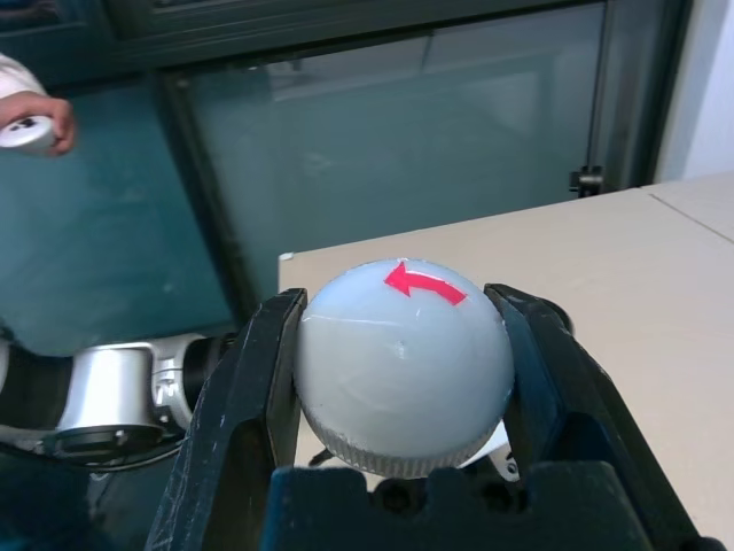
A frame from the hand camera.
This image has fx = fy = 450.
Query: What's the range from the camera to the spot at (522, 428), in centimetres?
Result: Roughly 9.4 cm.
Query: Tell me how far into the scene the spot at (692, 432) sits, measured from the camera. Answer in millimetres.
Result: I'd say 378 mm.
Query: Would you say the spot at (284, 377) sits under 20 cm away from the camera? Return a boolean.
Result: True
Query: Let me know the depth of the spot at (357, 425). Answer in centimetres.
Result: It's about 9.1 cm away.
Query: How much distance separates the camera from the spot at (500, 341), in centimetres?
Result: It's roughly 10.3 cm from the lens.
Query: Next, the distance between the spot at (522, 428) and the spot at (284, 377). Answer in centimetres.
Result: I'd say 5.0 cm.
